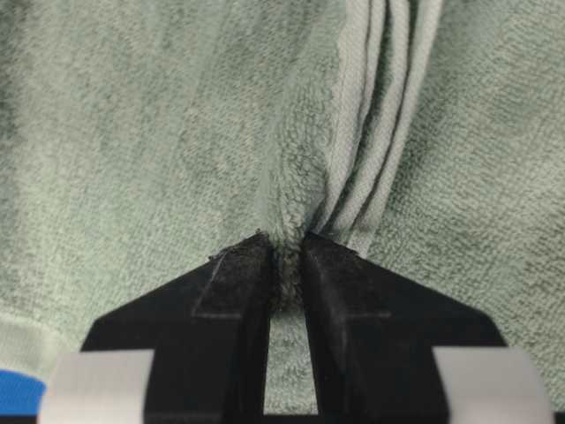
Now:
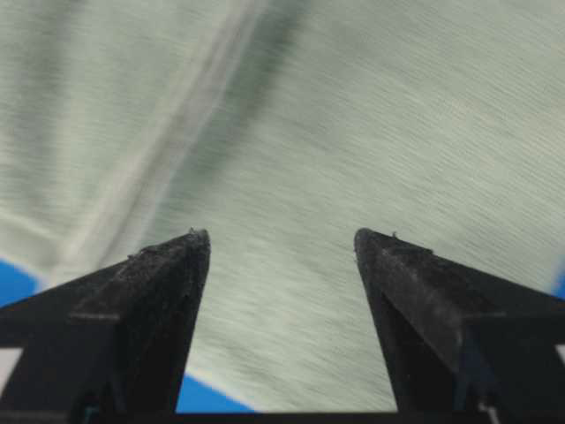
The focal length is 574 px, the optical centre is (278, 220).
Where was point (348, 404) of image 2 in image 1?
out of view
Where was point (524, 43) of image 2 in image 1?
out of view
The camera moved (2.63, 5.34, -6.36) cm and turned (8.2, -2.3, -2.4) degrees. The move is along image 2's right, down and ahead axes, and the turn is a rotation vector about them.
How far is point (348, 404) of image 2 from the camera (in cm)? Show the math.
Match in image 1: out of view, so can't triangulate
Estimated depth ≈ 24.6 cm
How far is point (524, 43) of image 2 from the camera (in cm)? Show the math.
Match in image 1: out of view, so can't triangulate
Estimated depth ≈ 24.3 cm
